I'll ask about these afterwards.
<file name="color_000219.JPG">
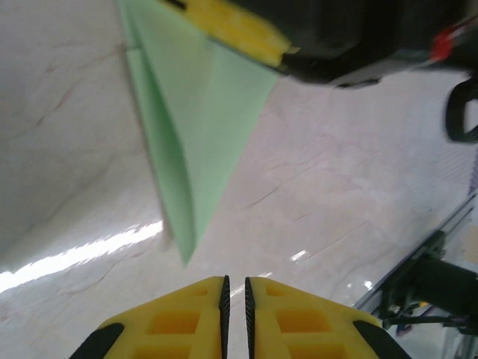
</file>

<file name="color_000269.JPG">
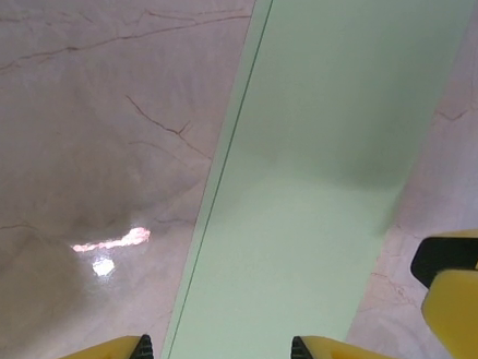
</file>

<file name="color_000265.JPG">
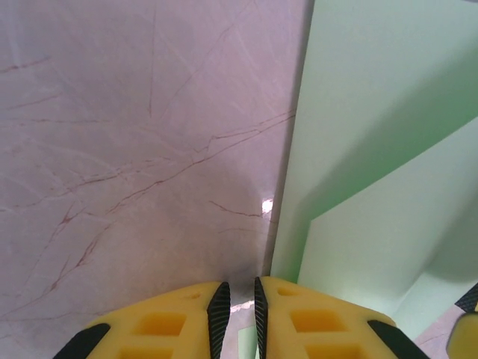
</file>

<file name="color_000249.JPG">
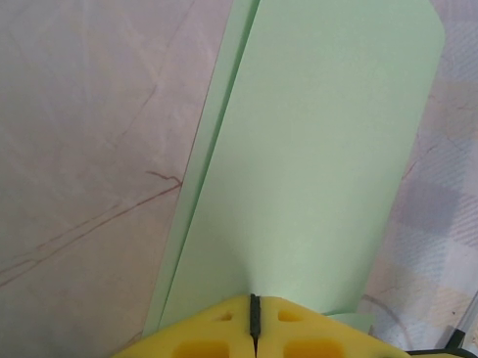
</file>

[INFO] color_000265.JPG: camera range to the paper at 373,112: 90 mm
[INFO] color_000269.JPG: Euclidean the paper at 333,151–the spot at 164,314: 75 mm
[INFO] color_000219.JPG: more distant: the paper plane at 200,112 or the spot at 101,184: the paper plane at 200,112
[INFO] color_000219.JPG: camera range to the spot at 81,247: 117 mm
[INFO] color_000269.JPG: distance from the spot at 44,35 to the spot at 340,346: 79 mm
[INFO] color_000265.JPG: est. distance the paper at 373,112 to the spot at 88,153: 81 mm
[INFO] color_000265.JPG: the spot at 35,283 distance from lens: 70 mm
